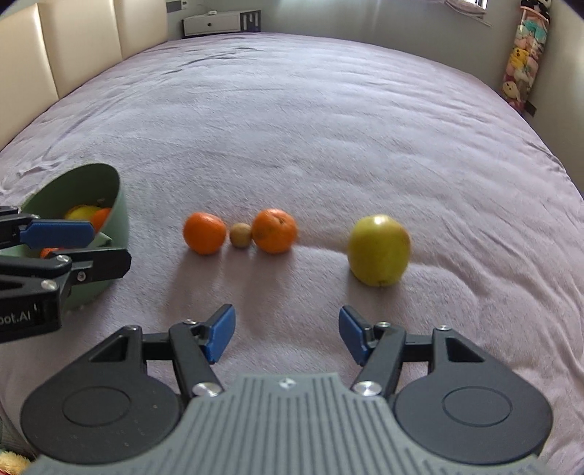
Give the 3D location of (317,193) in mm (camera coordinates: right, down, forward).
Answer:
(38, -67, 346)

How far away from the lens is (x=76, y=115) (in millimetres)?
592

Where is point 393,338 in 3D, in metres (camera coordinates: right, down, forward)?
(0.036, 0.032, 0.084)

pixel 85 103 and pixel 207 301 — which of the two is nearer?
pixel 207 301

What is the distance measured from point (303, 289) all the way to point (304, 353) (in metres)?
0.06

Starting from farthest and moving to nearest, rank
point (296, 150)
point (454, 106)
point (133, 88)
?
point (133, 88)
point (454, 106)
point (296, 150)

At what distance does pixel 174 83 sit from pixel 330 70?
0.48 metres

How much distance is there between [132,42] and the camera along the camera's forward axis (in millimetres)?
1023

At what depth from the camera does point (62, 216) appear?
0.947 ft

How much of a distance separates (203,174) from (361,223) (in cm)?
24.0

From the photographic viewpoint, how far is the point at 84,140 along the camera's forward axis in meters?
0.47

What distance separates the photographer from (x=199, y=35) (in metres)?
1.50

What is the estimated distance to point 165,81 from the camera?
2.265ft

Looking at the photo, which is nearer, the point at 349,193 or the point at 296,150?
the point at 349,193

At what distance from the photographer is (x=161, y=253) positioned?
28.9cm

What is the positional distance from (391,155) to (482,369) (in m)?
0.42

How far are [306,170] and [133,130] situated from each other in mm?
395

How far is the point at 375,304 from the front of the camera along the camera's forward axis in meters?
0.25

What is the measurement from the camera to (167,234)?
30.7 cm

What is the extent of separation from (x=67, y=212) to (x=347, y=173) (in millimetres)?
407

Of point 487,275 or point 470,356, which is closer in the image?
point 470,356

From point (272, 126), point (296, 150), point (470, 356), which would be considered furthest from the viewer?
point (272, 126)

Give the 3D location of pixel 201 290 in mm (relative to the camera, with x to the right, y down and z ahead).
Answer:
(-87, 45, 262)
